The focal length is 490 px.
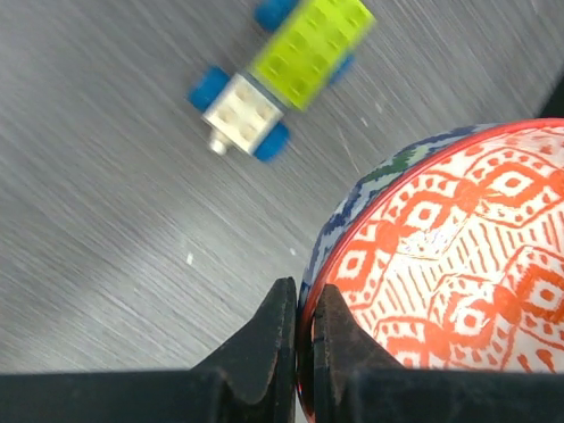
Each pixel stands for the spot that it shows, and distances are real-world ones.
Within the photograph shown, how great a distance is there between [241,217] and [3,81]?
0.504ft

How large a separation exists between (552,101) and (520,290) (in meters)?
0.268

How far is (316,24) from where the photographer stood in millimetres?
250

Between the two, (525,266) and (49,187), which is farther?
(49,187)

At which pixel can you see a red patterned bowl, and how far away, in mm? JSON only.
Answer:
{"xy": [512, 250], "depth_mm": 159}

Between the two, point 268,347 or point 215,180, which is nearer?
point 268,347

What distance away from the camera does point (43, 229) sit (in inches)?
11.66

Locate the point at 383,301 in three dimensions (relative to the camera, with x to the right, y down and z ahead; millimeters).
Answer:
(33, 29, 156)

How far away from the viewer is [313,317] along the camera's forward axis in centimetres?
10.8

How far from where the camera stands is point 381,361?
8.1cm

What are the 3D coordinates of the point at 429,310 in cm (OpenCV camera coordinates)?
(5.0, 3.3, 16.1)

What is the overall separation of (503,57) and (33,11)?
309 millimetres

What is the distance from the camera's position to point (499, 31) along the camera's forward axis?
0.354 metres

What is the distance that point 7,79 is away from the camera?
0.279 metres

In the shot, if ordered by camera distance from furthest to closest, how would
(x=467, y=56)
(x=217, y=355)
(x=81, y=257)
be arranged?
(x=467, y=56) → (x=81, y=257) → (x=217, y=355)

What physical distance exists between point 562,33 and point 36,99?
0.370 m

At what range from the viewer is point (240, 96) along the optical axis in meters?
0.285

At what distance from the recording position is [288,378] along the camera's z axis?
2.87 inches
